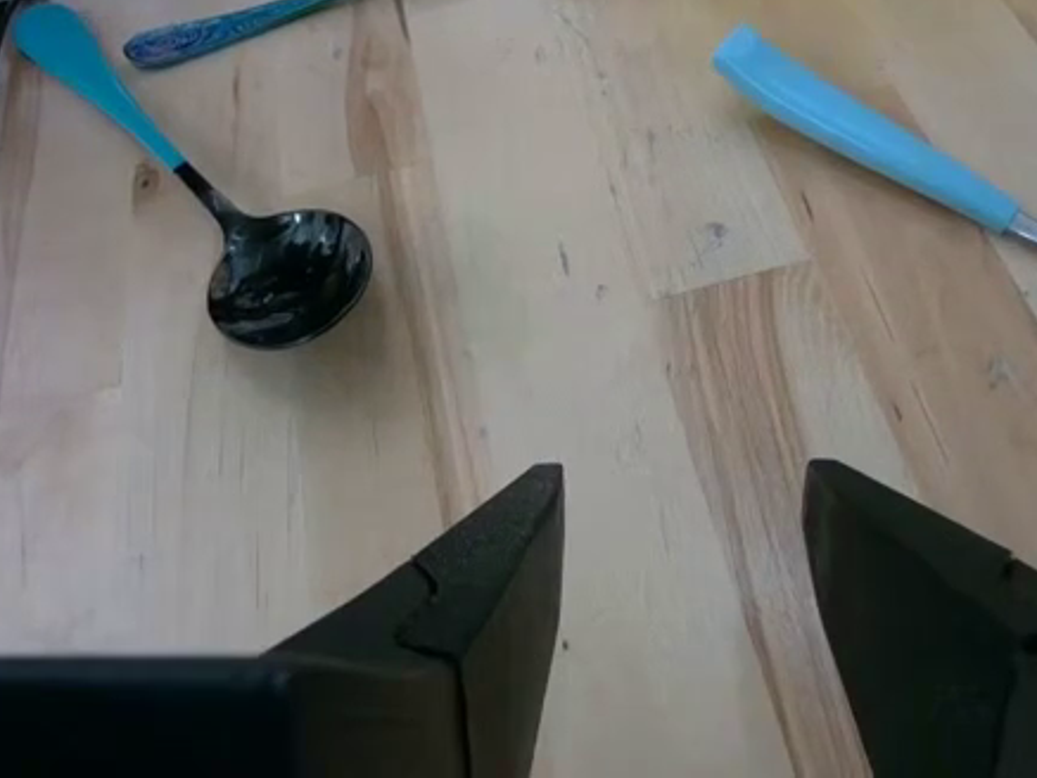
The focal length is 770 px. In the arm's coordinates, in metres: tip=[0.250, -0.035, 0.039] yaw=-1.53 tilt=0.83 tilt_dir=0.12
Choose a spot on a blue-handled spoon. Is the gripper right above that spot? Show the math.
Blue-handled spoon: pixel (290, 278)
Going straight down, the gripper lands at: (690, 575)
Offset right in the image ~ -0.092 m
Offset up in the image ~ 0.068 m
Image right, in the arm's axes = (cos(yaw), sin(yaw)) = (cos(-1.53), sin(-1.53)) = (0.041, -0.999)
Image up, in the arm's axes = (-sin(yaw), cos(yaw)) = (0.999, 0.041)
Move = offset right * image right + offset up * image up = -0.092 * (0.041, -0.999) + 0.068 * (0.999, 0.041) = (0.064, 0.095) m
New position = tip + move = (0.250, -0.035) + (0.064, 0.095) = (0.314, 0.060) m
Distance to move = sqrt(0.064**2 + 0.095**2) = 0.115 m
Lined up (within 0.02 m)? 0.115 >= 0.02, so no
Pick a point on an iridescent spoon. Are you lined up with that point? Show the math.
Iridescent spoon: pixel (160, 50)
Going straight down, the gripper lands at: (690, 575)
Offset right in the image ~ -0.162 m
Offset up in the image ~ 0.167 m
Image right, in the arm's axes = (cos(yaw), sin(yaw)) = (cos(-1.53), sin(-1.53)) = (0.041, -0.999)
Image up, in the arm's axes = (-sin(yaw), cos(yaw)) = (0.999, 0.041)
Move = offset right * image right + offset up * image up = -0.162 * (0.041, -0.999) + 0.167 * (0.999, 0.041) = (0.160, 0.169) m
New position = tip + move = (0.250, -0.035) + (0.160, 0.169) = (0.410, 0.134) m
Distance to move = sqrt(0.160**2 + 0.169**2) = 0.233 m
Lined up (within 0.02 m)? 0.233 >= 0.02, so no
